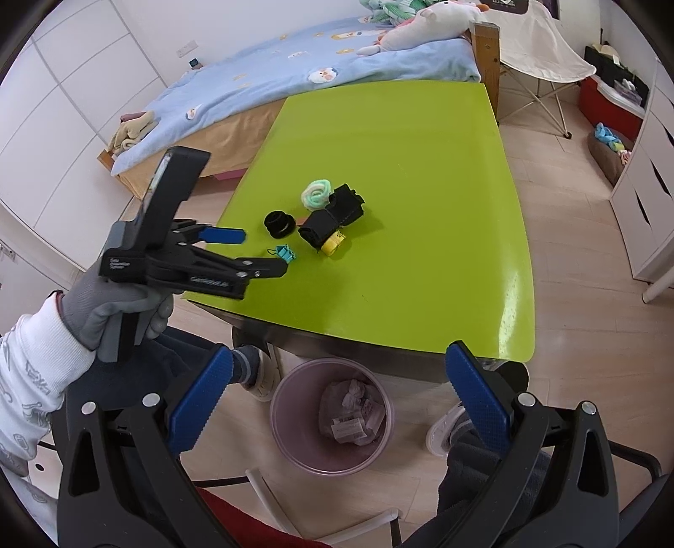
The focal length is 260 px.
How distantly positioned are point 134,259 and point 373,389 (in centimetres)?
52.4

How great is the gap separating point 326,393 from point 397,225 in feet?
1.402

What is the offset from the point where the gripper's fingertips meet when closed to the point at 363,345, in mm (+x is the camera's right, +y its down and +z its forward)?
(25, 36, 124)

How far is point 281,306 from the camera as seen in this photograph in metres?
0.285

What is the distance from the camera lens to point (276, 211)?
33.7cm

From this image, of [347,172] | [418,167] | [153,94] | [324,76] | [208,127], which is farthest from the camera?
[153,94]

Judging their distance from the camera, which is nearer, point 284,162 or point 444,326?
point 444,326

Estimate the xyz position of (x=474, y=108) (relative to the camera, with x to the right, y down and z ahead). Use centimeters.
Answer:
(26.4, -31.7, 37.3)

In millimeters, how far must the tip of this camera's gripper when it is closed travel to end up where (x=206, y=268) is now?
113

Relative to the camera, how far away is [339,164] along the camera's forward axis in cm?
37.6

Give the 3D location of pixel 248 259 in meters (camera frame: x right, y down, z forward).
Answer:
(-0.077, -0.012, 0.216)

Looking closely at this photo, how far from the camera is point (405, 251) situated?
0.905 ft

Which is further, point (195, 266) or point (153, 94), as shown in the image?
point (153, 94)

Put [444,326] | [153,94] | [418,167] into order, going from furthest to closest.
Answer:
[153,94], [418,167], [444,326]

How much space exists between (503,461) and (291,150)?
0.494 metres

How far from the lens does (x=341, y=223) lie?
0.284 metres

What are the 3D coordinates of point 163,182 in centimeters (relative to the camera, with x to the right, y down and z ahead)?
(-12.1, -6.3, 14.3)

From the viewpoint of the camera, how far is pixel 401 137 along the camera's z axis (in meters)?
0.372

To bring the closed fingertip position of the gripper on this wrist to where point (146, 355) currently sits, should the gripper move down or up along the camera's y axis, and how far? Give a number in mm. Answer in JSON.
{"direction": "down", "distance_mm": 76}

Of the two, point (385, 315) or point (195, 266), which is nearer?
point (195, 266)

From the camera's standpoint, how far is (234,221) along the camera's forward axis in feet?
1.253

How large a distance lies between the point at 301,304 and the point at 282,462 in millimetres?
521

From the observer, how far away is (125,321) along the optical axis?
6.81 inches

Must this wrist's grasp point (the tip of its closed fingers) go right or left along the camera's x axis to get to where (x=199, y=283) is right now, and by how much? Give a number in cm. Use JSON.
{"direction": "left", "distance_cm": 10.2}

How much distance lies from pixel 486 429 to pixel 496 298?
0.192 metres

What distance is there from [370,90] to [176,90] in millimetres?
1558

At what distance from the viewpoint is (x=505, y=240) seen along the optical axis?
0.250m
